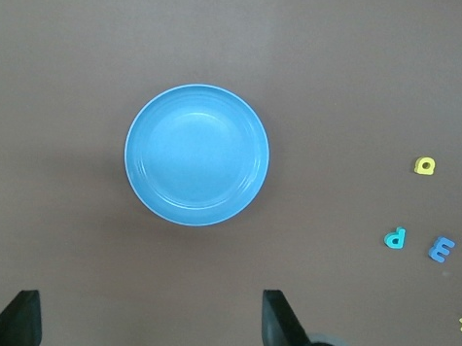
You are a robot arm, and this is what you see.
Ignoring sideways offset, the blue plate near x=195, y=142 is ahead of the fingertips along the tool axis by 15in.
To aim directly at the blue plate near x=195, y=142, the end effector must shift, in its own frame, up.
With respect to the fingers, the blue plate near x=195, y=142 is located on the right.
